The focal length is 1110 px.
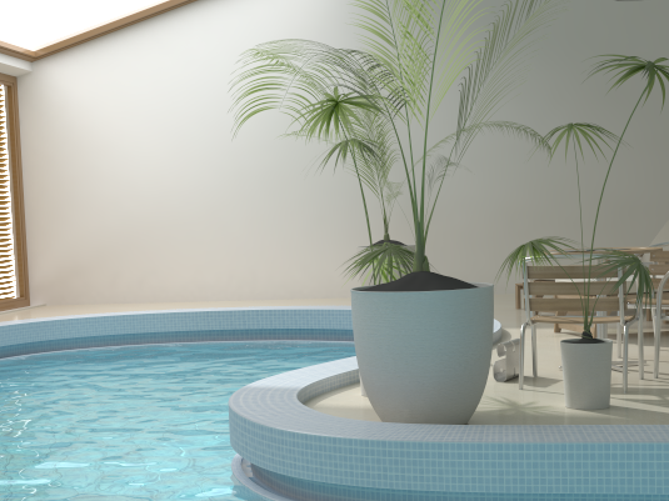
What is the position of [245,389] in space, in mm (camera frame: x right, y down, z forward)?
(-480, 751, 5957)

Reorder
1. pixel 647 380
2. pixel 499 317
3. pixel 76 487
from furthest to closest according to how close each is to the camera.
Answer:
pixel 499 317, pixel 647 380, pixel 76 487

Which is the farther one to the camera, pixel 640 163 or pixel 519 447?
pixel 640 163

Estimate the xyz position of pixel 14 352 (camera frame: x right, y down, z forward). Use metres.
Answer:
(-3.20, 1.02, 10.83)

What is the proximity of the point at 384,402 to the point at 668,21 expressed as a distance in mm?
9244

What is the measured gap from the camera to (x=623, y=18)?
42.9 ft

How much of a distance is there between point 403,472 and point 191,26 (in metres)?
10.3

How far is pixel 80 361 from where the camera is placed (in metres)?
10.2

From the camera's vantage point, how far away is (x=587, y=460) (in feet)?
14.3

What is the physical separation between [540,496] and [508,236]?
9.04 metres

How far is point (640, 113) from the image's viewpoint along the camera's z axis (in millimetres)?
13082

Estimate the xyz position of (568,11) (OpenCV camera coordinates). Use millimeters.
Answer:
(2648, -2715, 13176)

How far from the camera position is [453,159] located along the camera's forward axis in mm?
13440

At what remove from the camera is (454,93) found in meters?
13.4

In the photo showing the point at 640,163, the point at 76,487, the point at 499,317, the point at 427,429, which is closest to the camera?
the point at 427,429

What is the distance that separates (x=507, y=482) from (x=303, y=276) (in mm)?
9472

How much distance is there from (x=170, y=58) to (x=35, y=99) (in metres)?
1.91

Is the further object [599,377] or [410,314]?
[599,377]

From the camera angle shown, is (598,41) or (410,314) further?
(598,41)

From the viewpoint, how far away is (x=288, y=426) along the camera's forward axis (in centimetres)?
483

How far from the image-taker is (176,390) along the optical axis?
27.0ft

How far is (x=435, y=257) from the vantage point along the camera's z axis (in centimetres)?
1351

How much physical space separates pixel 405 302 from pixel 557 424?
925 mm
